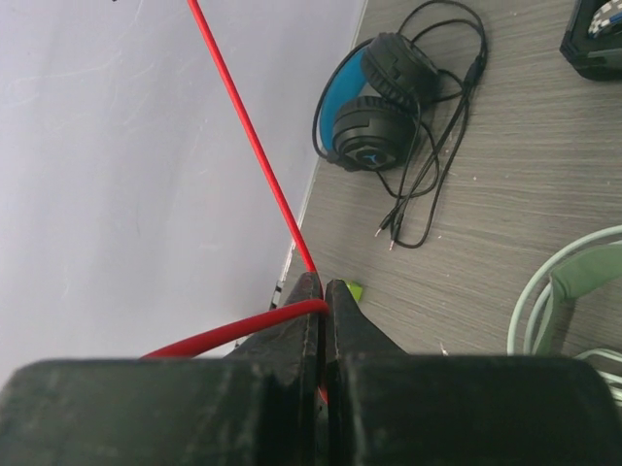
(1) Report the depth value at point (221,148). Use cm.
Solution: Its depth is about 67.4 cm.
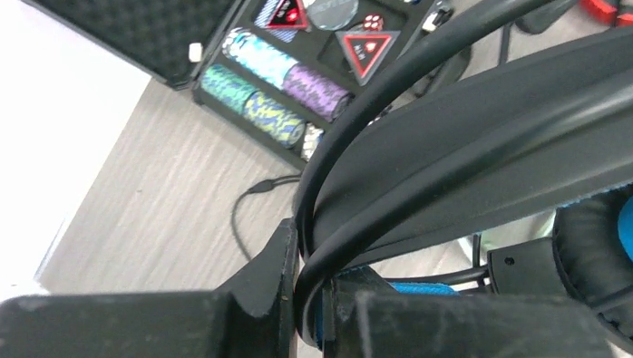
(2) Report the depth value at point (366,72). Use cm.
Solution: Its depth is about 43.8 cm.
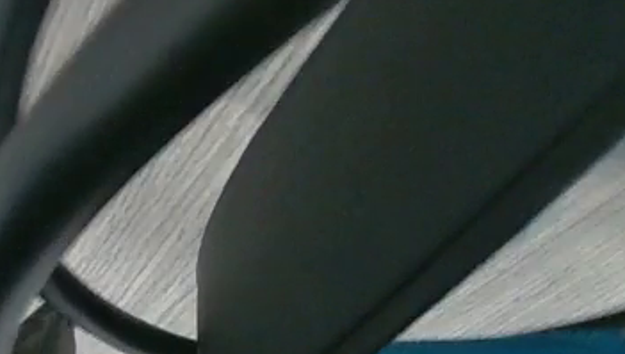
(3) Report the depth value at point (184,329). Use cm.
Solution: Its depth is about 25.0 cm.
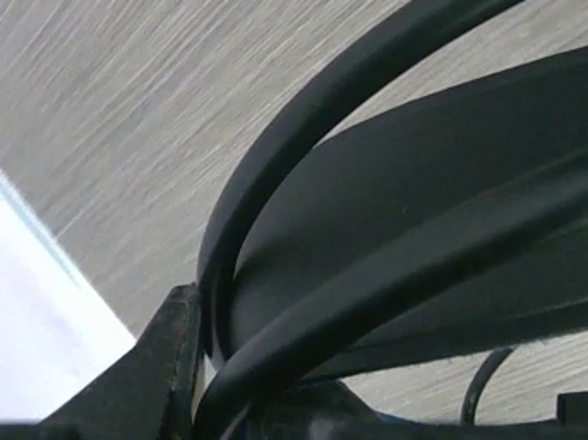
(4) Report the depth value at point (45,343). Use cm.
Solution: Its depth is about 56.5 cm.
